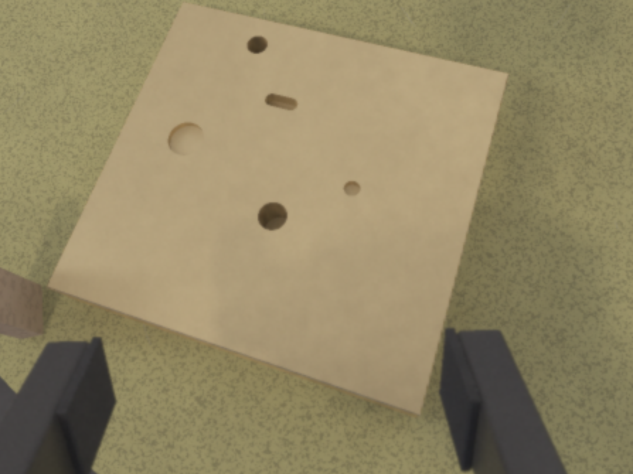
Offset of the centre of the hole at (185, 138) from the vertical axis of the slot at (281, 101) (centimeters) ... 4.3 centimeters
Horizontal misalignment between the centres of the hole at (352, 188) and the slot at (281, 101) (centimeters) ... 5.0 centimeters
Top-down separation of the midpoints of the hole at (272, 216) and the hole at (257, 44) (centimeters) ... 8.2 centimeters
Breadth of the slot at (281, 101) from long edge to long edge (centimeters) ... 0.6 centimeters
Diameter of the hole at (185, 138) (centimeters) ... 1.6 centimeters
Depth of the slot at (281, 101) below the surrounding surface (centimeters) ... 0.6 centimeters
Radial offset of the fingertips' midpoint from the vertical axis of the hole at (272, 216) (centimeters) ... 6.5 centimeters
